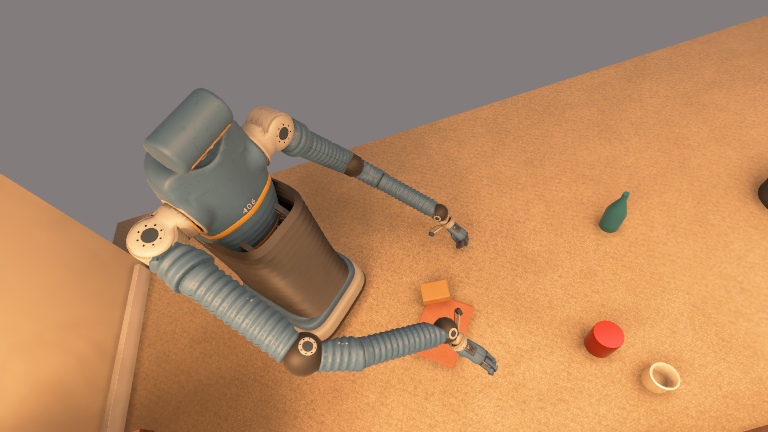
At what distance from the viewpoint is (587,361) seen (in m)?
1.507

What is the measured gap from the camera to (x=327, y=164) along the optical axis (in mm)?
1525

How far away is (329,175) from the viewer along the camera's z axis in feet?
7.849

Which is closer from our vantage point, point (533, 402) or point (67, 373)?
point (533, 402)

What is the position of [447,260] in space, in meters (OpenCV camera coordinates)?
(0.327, 0.229, 1.886)

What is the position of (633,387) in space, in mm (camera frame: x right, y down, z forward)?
(973, 669, 1427)

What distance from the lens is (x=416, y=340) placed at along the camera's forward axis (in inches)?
43.99

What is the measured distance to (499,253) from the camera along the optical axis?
72.89 inches

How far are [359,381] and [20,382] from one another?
1301mm

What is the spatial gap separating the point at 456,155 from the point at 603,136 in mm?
845

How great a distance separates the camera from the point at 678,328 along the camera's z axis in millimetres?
1509

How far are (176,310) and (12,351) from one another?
27.37 inches

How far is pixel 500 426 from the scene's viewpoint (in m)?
1.441

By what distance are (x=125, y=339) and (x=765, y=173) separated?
10.940ft

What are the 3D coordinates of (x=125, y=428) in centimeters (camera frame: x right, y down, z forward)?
(-122.1, 100.4, 172.8)

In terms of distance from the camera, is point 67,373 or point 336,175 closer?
point 67,373

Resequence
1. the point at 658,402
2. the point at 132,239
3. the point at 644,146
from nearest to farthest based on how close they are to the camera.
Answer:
the point at 132,239 → the point at 658,402 → the point at 644,146

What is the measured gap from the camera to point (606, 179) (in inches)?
77.51

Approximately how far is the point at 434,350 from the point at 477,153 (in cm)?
121.4

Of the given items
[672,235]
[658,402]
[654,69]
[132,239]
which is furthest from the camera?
[654,69]

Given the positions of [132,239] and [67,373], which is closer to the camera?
[132,239]

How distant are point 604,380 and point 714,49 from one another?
2300 mm

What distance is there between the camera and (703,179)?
6.096 ft
